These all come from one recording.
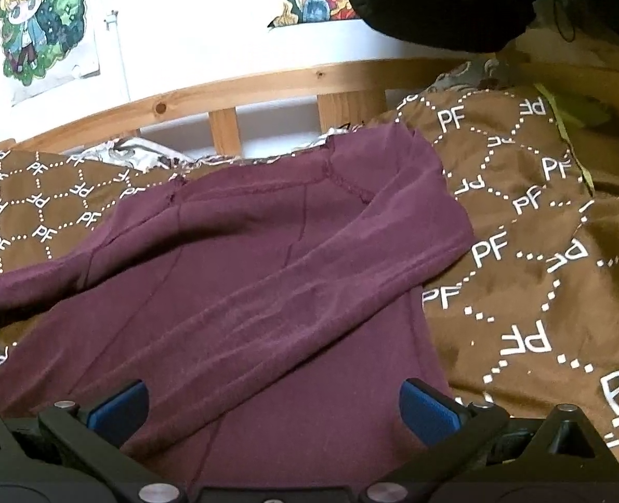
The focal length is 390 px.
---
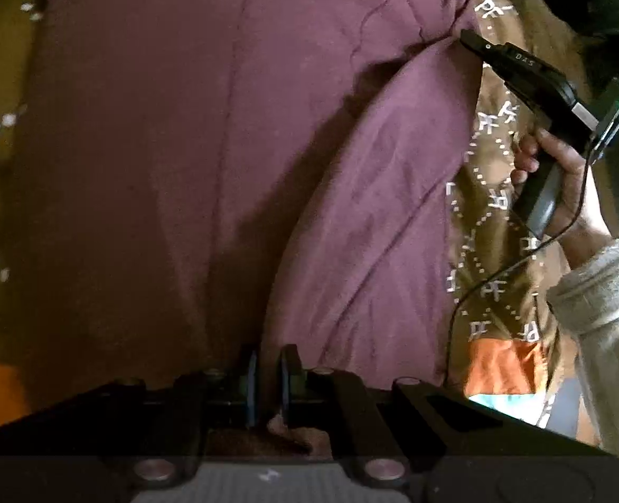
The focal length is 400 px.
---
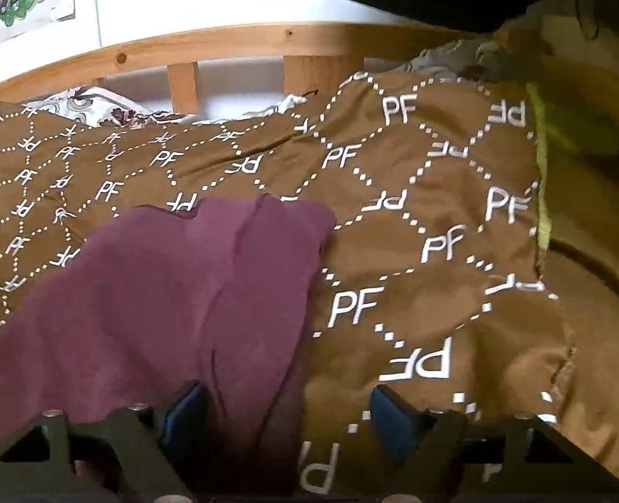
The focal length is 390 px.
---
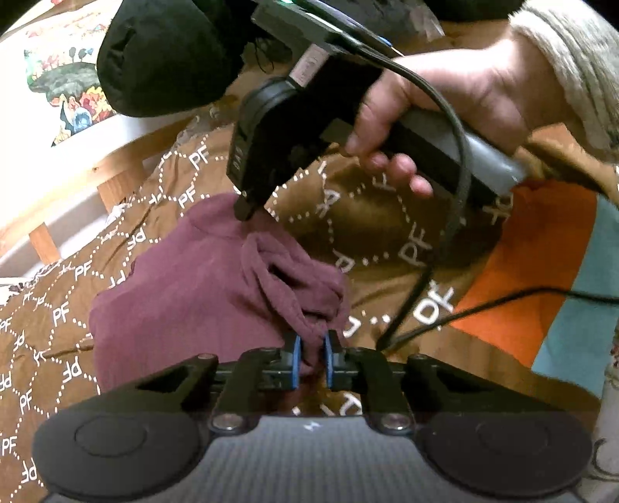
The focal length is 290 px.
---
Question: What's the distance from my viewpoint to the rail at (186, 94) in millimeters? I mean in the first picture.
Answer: about 626 millimeters

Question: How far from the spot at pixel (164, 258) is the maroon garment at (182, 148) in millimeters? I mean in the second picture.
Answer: about 52 millimeters

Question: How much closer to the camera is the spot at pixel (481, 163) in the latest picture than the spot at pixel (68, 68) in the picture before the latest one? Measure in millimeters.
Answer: 435 millimeters

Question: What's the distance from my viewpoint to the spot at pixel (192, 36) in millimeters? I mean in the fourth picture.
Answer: about 281 millimeters

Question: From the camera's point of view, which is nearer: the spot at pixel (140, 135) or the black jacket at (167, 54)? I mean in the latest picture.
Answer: the black jacket at (167, 54)

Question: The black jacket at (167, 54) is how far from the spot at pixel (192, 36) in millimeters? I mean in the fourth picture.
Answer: about 46 millimeters

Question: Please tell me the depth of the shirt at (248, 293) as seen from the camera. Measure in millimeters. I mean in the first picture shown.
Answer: about 316 millimeters

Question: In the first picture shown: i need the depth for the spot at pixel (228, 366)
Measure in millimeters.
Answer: about 239 millimeters

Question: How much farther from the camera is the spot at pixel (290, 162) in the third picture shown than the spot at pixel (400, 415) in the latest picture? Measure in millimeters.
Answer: 311 millimeters

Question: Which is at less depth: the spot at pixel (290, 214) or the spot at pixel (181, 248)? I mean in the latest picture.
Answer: the spot at pixel (181, 248)

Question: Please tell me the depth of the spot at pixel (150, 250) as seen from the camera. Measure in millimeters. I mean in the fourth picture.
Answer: about 288 millimeters

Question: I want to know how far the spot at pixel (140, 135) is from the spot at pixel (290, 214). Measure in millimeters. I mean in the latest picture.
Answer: about 524 millimeters

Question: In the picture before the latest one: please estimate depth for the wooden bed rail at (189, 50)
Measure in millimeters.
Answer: about 542 millimeters

